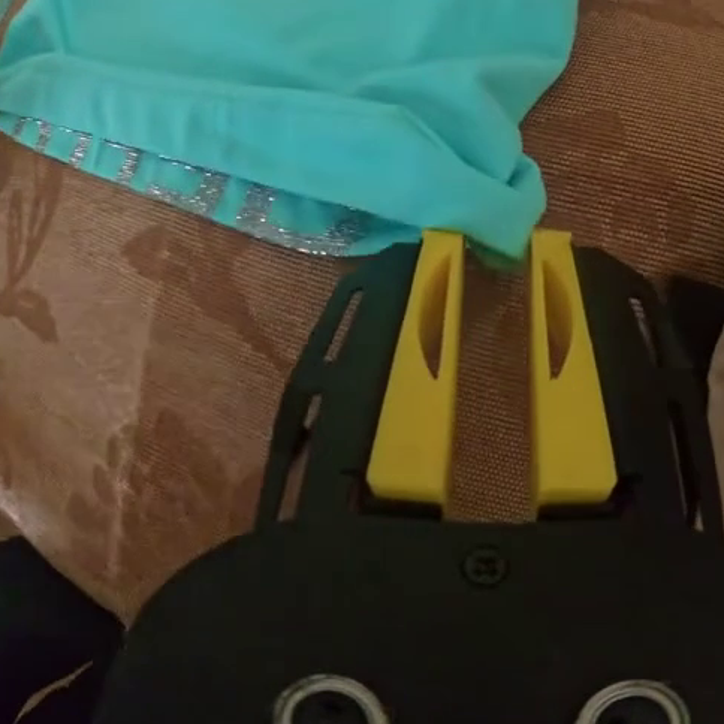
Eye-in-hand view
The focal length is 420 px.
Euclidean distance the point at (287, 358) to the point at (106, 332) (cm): 13.7
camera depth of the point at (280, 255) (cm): 21.7
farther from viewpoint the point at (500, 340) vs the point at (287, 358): point at (287, 358)
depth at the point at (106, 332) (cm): 26.0
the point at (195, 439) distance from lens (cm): 24.0
